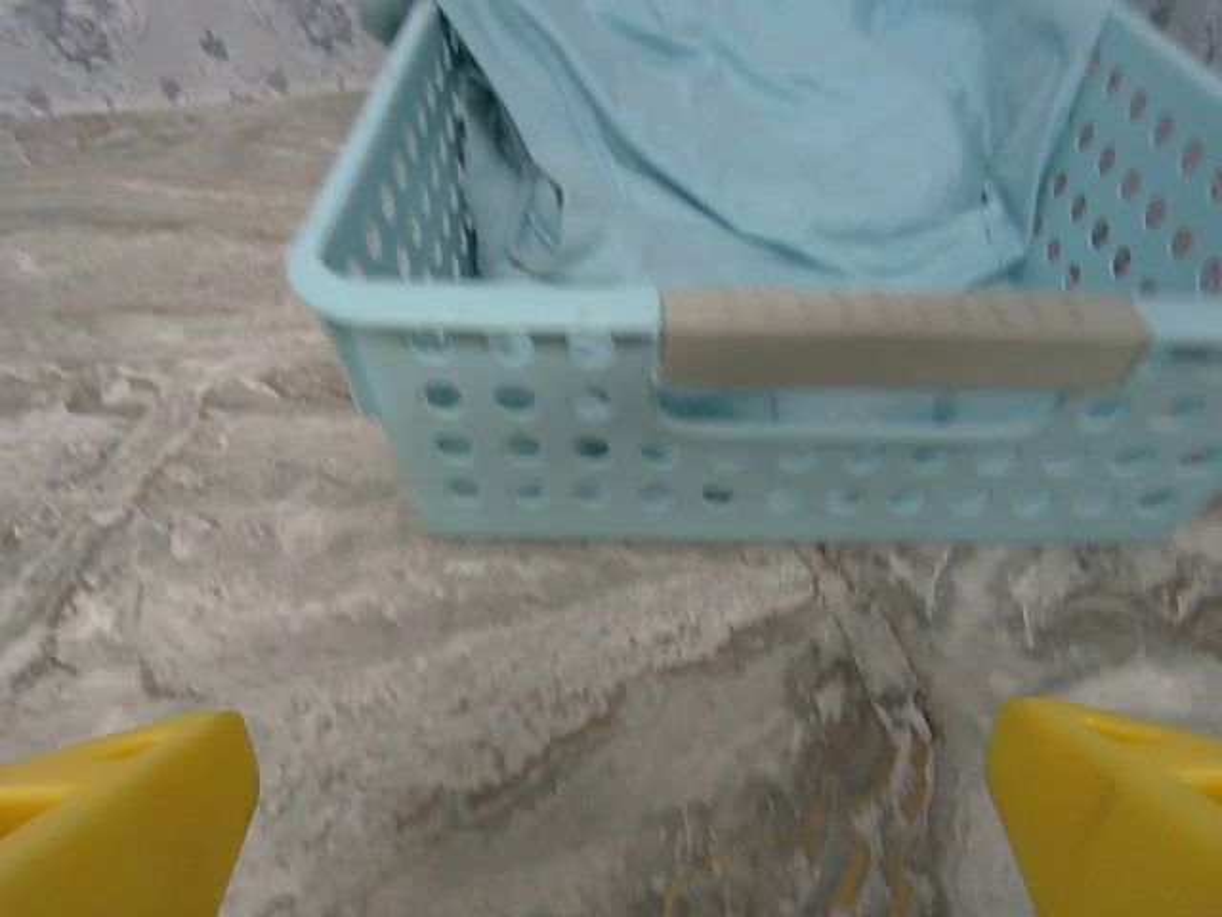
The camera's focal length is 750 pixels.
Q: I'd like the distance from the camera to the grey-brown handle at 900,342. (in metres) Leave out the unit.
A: 0.118
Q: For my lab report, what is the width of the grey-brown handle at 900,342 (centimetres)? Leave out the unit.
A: 1.6
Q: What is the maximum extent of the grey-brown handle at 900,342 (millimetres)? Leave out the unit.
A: 78
